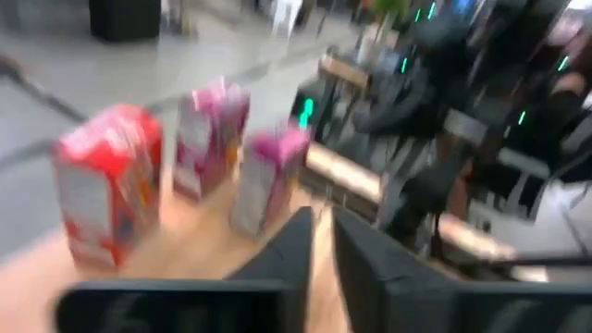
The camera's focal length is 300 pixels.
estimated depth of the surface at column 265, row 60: 385.6 centimeters
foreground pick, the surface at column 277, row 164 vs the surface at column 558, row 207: the surface at column 277, row 164
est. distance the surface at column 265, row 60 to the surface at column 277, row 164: 386.1 centimeters
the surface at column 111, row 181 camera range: 20.7 centimeters
